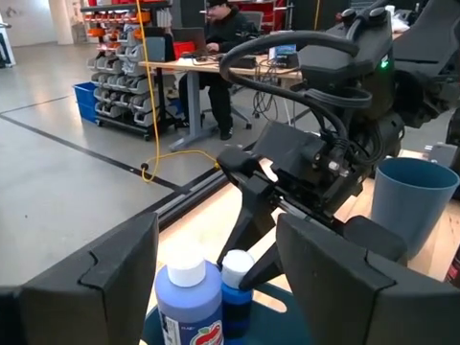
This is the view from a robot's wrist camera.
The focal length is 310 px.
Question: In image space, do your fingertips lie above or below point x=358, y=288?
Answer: above

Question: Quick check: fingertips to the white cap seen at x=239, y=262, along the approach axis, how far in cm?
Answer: 13

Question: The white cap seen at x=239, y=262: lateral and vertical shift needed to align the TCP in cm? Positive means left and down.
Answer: [-3, +10]

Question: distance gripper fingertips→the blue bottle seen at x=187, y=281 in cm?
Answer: 12

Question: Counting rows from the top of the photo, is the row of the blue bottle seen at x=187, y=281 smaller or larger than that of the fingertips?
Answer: larger

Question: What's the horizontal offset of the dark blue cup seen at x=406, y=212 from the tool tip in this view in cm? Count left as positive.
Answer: -25

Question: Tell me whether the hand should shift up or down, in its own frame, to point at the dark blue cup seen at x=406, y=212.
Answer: down

